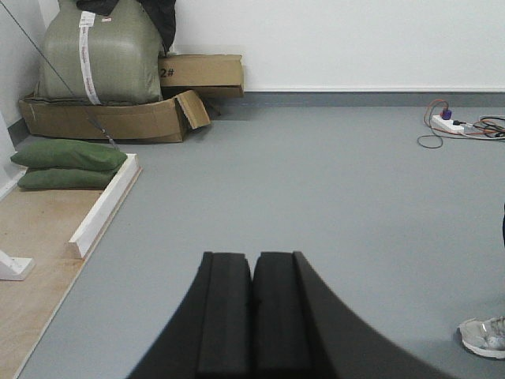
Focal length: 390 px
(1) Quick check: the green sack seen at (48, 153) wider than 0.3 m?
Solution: no
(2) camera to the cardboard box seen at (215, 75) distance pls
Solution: 2.29 m
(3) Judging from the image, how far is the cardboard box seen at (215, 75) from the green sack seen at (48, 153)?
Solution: 1.00 m
